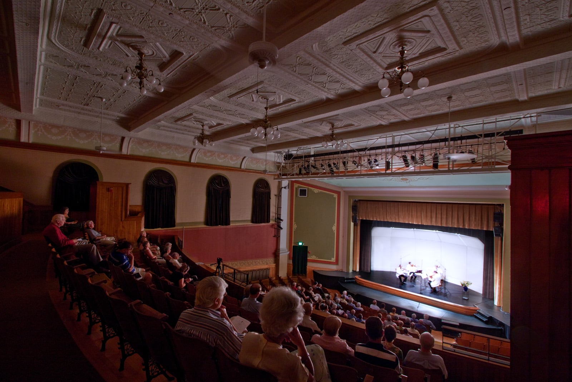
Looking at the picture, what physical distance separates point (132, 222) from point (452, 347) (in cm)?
783

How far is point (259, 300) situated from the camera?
4.08m

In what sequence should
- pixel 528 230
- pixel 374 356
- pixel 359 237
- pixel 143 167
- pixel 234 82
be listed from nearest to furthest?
pixel 528 230
pixel 374 356
pixel 234 82
pixel 143 167
pixel 359 237

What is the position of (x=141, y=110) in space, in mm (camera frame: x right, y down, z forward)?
(-3539, -1977, 6508)

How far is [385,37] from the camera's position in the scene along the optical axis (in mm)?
3334

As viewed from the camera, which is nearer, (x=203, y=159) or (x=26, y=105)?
(x=26, y=105)

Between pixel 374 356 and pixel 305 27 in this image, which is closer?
pixel 374 356

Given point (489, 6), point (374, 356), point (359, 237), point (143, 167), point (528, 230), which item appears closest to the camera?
point (528, 230)

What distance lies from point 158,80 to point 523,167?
201 inches

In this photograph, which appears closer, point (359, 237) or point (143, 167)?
point (143, 167)

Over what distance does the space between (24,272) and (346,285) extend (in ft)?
35.1

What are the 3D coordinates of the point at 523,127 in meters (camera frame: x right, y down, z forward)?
(5.91, -1.58, 6.61)

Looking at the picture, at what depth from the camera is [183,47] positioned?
3.61 m

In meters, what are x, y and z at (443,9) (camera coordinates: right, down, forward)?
(1.68, -1.94, 2.83)

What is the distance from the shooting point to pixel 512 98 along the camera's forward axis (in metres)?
5.05

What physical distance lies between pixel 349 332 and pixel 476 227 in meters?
8.85

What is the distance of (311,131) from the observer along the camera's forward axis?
8.03 m

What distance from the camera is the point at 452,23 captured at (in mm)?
3041

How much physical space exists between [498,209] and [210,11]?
10900mm

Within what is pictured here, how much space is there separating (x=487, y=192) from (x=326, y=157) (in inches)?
230

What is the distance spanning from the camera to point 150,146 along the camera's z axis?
8.70 meters

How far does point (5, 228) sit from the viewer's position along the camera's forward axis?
5.43 metres

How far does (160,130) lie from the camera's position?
8195 mm
